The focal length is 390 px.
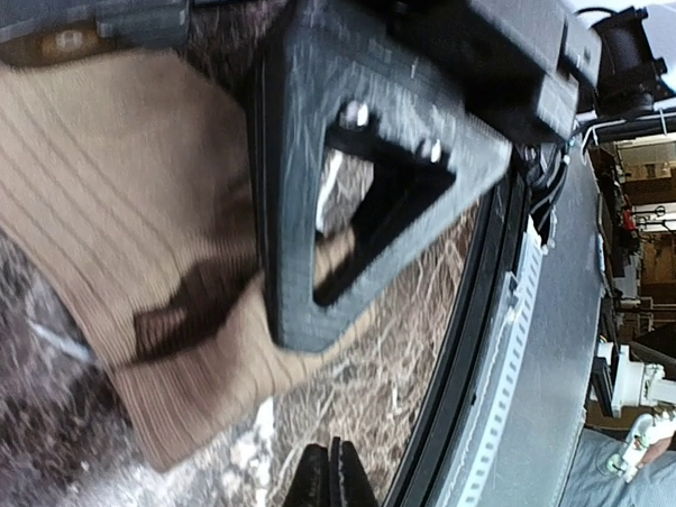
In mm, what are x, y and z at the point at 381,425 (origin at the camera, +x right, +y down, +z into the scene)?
(22, 83, 174)

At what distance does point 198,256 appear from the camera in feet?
0.377

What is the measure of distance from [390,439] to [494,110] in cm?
15.9

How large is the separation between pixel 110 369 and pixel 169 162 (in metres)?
0.065

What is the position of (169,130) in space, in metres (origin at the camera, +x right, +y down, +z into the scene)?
(-0.053, -0.039, 0.110)

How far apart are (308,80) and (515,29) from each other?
42 millimetres

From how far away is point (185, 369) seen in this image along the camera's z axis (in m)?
0.094

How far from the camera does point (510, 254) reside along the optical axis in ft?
0.927

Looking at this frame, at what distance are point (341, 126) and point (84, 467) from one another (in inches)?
4.69

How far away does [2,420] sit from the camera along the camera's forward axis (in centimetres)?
7.0

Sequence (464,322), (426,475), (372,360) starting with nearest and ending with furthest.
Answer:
(372,360) < (426,475) < (464,322)

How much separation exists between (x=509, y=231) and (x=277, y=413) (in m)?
0.229

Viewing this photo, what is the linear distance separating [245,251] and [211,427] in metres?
0.055

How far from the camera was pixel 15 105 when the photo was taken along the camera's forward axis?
76 millimetres

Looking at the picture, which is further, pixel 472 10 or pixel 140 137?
pixel 140 137

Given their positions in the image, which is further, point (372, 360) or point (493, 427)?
point (493, 427)

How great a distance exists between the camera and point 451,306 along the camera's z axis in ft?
0.718

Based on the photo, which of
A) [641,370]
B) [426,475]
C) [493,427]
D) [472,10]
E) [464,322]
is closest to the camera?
[472,10]

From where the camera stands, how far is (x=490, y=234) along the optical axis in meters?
0.256

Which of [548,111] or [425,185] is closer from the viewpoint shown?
[548,111]

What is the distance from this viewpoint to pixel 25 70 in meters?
0.077

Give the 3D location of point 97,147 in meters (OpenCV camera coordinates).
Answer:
(-0.070, -0.031, 0.094)

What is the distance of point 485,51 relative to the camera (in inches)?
2.66
